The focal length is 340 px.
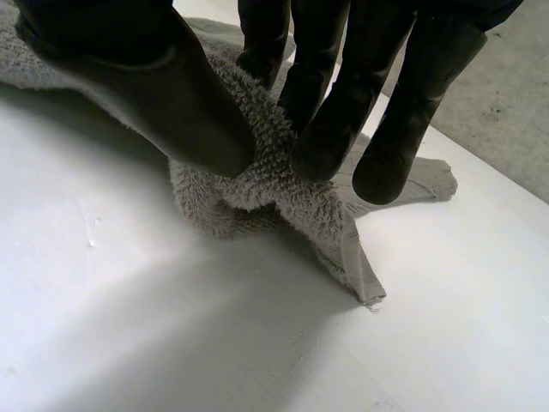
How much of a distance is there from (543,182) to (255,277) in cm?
52.6

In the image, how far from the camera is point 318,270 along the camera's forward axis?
1.049 feet

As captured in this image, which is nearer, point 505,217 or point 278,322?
point 278,322

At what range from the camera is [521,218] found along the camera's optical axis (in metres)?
0.49

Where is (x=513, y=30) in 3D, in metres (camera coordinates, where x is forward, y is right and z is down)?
(0.516, 0.373, -0.266)

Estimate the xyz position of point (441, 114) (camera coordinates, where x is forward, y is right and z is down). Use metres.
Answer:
(0.610, 0.308, -0.161)

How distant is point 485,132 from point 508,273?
0.927ft

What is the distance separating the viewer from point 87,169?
12.66 inches

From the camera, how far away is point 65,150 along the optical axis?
1.072 feet

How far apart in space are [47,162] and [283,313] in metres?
0.26

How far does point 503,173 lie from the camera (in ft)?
1.87

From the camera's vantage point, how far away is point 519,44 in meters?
0.52

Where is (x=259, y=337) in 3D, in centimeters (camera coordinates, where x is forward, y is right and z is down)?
(26.6, -0.9, 10.6)

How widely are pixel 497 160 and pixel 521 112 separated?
0.08m

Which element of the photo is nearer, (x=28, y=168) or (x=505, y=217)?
(x=28, y=168)

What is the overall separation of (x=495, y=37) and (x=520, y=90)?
0.09 meters

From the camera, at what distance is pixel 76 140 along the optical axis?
0.34 m

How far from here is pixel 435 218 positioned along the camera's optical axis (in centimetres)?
42.9

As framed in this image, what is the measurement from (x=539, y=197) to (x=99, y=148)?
0.65m

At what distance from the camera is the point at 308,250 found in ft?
1.09
